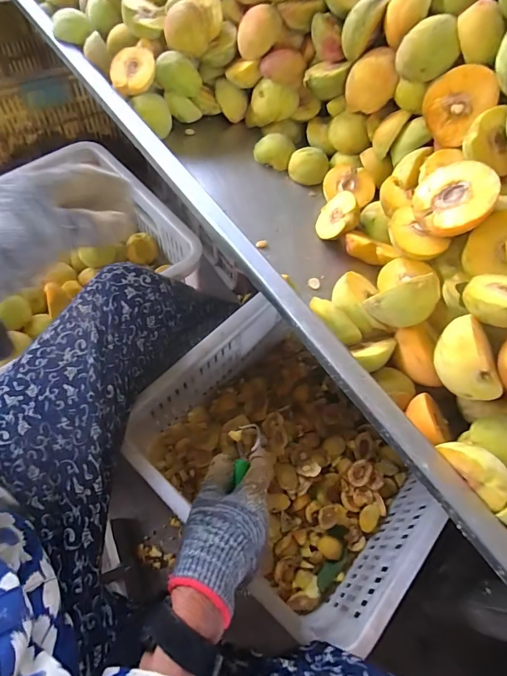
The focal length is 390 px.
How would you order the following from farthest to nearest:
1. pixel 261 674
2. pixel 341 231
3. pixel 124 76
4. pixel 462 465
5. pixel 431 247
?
pixel 124 76 → pixel 341 231 → pixel 431 247 → pixel 261 674 → pixel 462 465

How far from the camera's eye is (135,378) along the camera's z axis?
1.442ft

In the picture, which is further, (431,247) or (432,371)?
(431,247)

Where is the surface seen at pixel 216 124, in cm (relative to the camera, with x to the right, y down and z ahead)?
(-5.5, -31.6, 57.9)

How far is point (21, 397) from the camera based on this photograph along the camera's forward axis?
39.3 cm

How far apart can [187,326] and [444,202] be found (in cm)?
34.8

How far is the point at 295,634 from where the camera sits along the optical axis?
0.363 meters

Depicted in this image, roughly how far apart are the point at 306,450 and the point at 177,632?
359 millimetres

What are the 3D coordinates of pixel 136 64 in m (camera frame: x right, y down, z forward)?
(-0.147, -0.343, 0.491)

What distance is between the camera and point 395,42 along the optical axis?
420 mm

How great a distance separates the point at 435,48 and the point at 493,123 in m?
0.096

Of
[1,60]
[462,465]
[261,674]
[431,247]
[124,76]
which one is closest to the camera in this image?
[462,465]

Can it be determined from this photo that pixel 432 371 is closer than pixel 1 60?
Yes

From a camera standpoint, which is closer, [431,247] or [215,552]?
[215,552]

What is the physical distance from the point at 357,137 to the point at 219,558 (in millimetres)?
492

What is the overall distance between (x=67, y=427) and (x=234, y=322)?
0.795ft

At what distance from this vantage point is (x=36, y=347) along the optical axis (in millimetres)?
420

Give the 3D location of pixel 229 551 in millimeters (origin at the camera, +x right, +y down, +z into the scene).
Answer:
(-20, 174, 313)

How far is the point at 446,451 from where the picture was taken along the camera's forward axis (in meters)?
0.284

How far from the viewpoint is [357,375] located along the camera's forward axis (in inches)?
12.49

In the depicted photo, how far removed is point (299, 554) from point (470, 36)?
0.630 metres

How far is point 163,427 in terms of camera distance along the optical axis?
574 millimetres

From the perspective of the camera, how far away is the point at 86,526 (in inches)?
13.64
